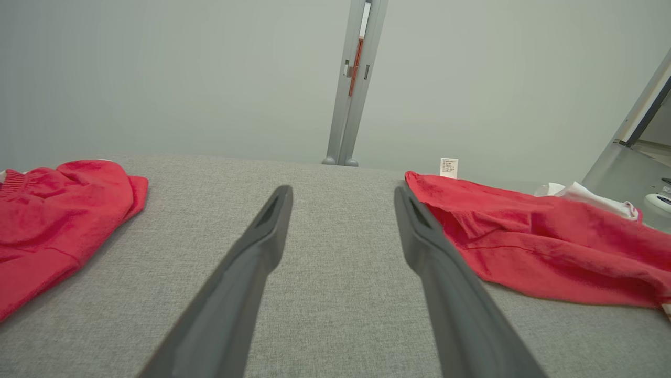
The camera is 19 cm above the work surface.
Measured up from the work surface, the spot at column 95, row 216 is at 3 cm.
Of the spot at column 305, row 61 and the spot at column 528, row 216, the spot at column 528, row 216 is lower.
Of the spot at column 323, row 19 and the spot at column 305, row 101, the spot at column 305, row 101 is lower.
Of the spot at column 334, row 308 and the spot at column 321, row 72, the spot at column 321, row 72 is higher.
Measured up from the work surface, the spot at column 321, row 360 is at 0 cm.
